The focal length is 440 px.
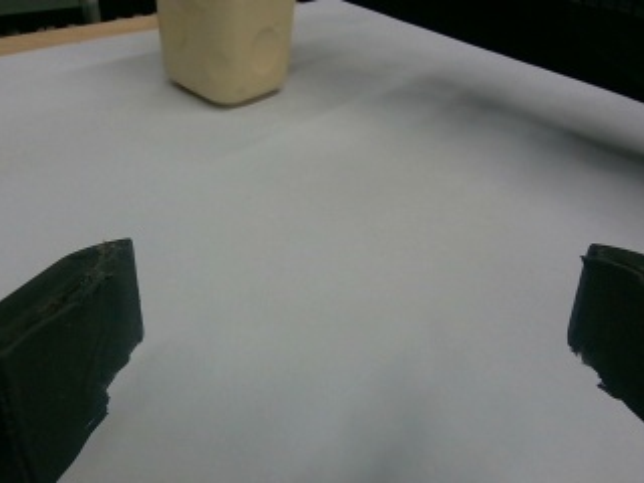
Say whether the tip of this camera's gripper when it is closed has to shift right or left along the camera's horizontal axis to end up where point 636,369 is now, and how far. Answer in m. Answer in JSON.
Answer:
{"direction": "right", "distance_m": 0.045}

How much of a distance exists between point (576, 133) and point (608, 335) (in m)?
0.39

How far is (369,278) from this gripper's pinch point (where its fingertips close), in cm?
11.3

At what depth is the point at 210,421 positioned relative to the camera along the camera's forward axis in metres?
0.16

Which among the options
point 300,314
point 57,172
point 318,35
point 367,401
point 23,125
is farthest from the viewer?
point 318,35

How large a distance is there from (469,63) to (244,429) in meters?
0.49

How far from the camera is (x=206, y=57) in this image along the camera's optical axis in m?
0.31

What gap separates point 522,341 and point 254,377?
0.13m

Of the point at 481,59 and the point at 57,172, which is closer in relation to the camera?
the point at 57,172

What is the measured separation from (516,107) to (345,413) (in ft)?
1.23

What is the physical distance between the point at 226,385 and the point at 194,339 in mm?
26

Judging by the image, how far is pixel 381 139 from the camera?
1.109 feet

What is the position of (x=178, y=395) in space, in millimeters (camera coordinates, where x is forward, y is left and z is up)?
(163, 54, -58)

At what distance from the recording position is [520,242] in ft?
0.87

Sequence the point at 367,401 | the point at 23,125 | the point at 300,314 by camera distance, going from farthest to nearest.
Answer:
the point at 23,125, the point at 300,314, the point at 367,401

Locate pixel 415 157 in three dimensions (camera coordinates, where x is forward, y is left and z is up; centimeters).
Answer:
(32.5, -6.9, 6.2)

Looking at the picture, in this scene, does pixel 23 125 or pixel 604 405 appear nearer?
pixel 604 405

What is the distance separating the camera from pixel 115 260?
75mm

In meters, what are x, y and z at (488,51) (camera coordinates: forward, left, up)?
(0.564, -0.214, 0.245)

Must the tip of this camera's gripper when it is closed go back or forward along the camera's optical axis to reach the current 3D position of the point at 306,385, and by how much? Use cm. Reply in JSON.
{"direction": "forward", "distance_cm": 6.1}

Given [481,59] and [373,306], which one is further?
[481,59]

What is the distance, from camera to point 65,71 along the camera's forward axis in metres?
0.35

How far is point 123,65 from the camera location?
37.4cm

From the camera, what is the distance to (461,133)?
1.204ft

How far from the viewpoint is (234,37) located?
0.30 meters

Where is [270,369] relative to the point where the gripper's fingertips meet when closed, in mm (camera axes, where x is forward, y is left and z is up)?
(63, 28, -44)

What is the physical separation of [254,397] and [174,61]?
27.6cm
